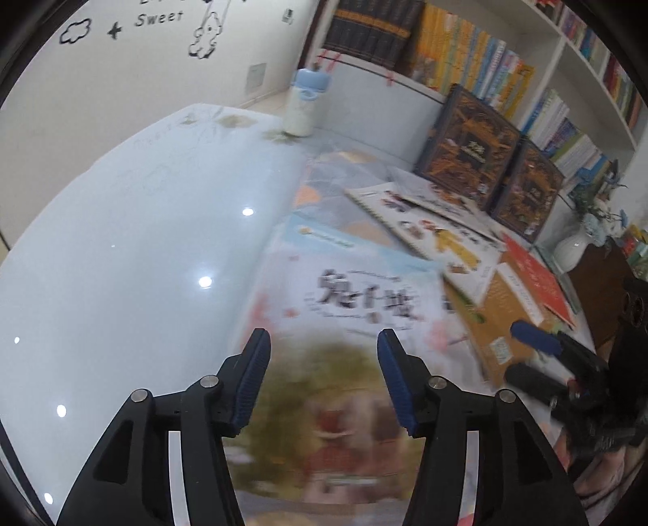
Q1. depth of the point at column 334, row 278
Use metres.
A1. It's roughly 0.200 metres from the lens.

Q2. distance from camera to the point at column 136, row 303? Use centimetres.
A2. About 16.0 centimetres from the camera.

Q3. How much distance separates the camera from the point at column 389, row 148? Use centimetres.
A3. Looks like 51.4 centimetres.

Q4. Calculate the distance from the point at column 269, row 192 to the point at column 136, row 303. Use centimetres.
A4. Around 20.1 centimetres.

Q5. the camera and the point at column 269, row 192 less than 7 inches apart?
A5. No.

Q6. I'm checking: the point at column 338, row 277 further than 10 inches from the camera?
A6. No.

